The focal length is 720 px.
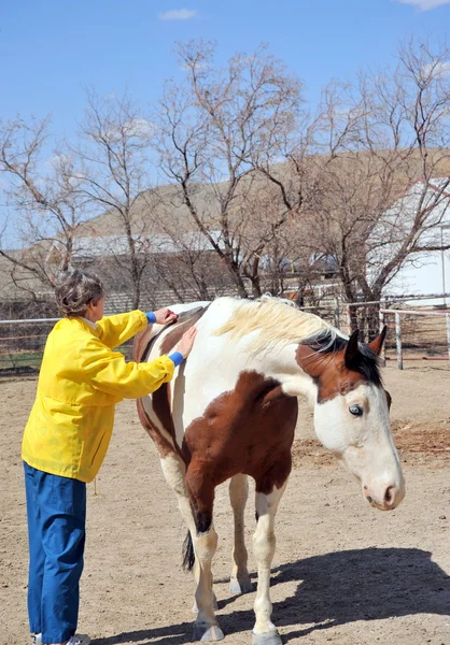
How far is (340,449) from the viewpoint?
2.92 m

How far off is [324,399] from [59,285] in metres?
1.21

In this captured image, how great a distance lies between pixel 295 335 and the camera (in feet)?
10.3

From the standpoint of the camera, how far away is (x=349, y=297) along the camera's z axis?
47.2 feet

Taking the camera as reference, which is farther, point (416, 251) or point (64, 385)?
point (416, 251)

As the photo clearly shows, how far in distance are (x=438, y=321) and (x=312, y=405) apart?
48.9 ft

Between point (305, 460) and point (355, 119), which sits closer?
point (305, 460)

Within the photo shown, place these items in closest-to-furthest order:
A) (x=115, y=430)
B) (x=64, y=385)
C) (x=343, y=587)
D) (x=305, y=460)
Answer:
(x=64, y=385) < (x=343, y=587) < (x=305, y=460) < (x=115, y=430)

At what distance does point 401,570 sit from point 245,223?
10.6 m

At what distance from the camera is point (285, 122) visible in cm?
1362

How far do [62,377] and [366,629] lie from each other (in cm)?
171

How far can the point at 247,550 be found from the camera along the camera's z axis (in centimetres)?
420

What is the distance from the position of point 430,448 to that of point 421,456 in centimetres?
32

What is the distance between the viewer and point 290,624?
10.9 feet

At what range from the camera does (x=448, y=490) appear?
17.5ft

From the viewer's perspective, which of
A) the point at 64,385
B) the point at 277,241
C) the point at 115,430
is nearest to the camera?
the point at 64,385

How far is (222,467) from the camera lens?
3.18m

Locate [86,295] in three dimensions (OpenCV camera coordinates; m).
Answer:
(-0.58, -0.12, 3.04)

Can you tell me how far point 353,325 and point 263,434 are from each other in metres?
10.4

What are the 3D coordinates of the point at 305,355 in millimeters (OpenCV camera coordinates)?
(340, 139, 3064)

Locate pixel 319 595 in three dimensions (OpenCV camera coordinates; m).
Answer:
(0.48, 1.38, 3.66)

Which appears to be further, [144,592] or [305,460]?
[305,460]

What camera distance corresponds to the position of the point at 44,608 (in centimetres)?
291
